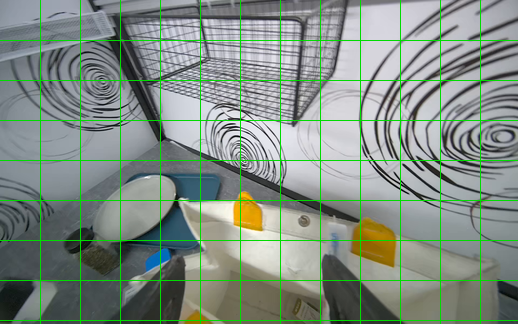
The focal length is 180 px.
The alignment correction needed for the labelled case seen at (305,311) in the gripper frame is 0.084 m to the right and 0.250 m down.
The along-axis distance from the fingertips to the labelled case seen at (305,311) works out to 0.101 m.
